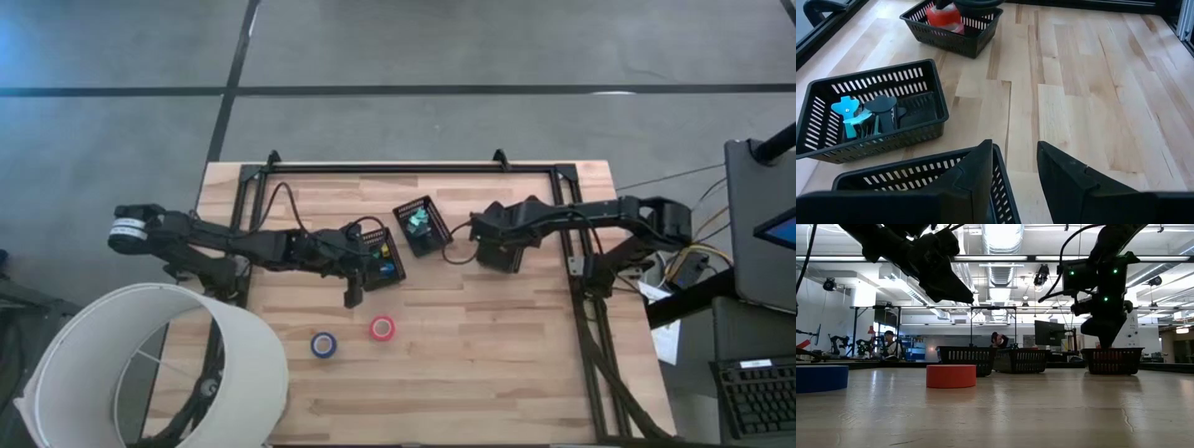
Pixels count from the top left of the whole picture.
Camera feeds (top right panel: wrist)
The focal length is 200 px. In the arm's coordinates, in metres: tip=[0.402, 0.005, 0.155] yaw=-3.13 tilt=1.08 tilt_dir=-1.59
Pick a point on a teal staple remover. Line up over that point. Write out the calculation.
Teal staple remover: at (852, 115)
Where the gripper would land: (1002, 210)
Gap right in the image ≈ -0.186 m
Gap up in the image ≈ 0.106 m
Image right, in the arm's axes = (cos(yaw), sin(yaw)) = (cos(-3.13), sin(-3.13)) = (-1.000, -0.012)
Image up, in the arm's axes = (-sin(yaw), cos(yaw)) = (0.012, -1.000)
Move = gap right × image right + gap up × image up = -0.186 × (-1.000, -0.012) + 0.106 × (0.012, -1.000) = (0.187, -0.104) m
New position = tip + move = (0.402, 0.005) + (0.187, -0.104) = (0.589, -0.099) m
Distance to move = √(0.187² + (-0.104)²) = 0.214 m
Lined up before moving (within 0.02 m)? 0.214 ≥ 0.02, so no
